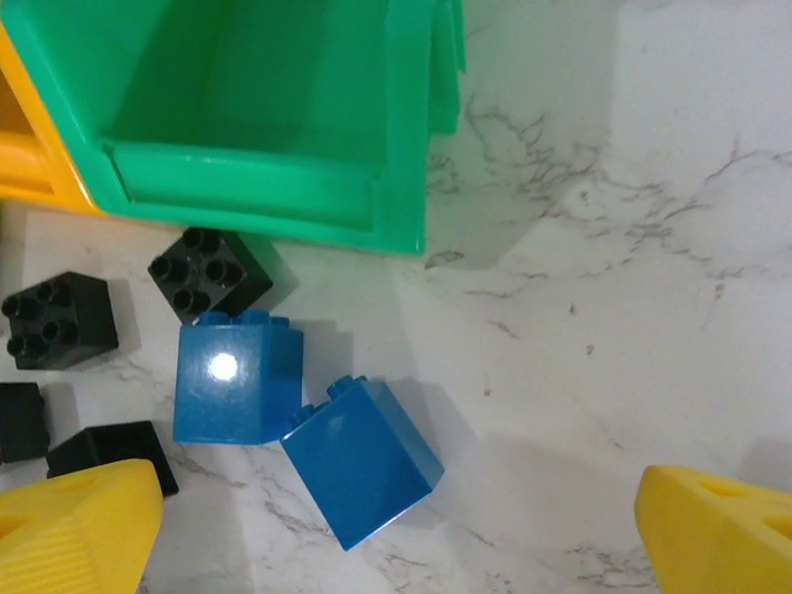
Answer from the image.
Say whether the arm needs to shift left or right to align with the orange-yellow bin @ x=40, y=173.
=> Left, that's it.
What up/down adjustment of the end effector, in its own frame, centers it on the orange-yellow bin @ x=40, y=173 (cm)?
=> It's 4.1 centimeters up in the gripper's frame.
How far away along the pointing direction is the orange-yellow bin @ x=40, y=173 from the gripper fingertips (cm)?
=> 10.8 centimeters ahead.
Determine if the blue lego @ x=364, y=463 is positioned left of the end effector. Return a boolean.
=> True
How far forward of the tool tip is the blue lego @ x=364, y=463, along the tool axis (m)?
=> 0.041 meters forward.
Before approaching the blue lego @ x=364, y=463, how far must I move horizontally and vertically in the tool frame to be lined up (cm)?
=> Shift 1.0 centimeters left and 3.2 centimeters down.
